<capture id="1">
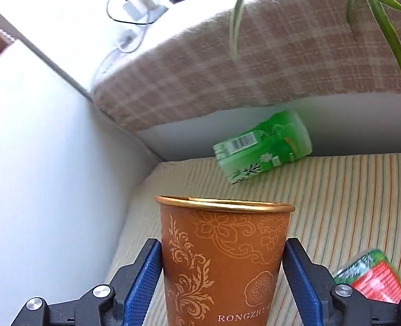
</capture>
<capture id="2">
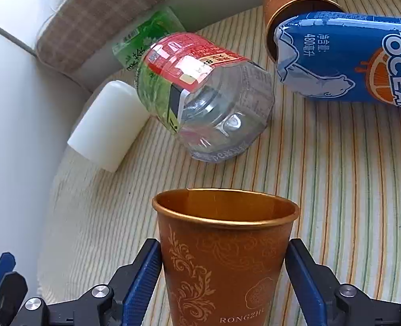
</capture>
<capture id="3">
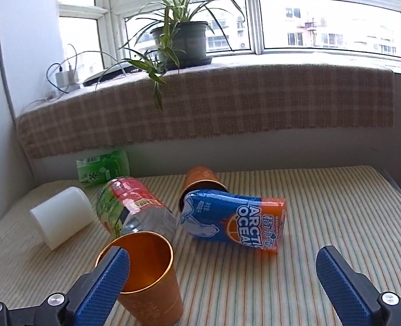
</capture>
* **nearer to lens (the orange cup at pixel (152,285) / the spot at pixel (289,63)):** orange cup at pixel (152,285)
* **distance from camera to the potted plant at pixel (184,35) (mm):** 529
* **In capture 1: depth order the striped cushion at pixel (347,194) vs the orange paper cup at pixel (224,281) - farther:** striped cushion
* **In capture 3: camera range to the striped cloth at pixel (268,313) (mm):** 200
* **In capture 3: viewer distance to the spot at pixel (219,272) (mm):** 260
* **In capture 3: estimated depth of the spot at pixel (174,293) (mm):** 189
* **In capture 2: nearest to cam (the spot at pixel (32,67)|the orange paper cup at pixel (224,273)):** orange paper cup at pixel (224,273)
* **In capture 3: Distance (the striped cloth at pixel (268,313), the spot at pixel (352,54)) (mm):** 1261
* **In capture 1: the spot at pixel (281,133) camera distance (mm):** 272
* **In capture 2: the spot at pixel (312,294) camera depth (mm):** 71
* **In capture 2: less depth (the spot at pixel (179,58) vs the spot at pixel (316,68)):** spot at pixel (316,68)
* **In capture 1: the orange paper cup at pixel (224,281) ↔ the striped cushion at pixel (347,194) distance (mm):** 210
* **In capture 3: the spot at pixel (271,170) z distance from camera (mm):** 451
